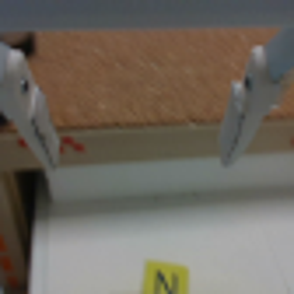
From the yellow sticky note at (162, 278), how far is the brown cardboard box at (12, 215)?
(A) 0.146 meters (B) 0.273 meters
A
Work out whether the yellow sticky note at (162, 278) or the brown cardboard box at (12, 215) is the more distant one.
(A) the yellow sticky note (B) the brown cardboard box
B
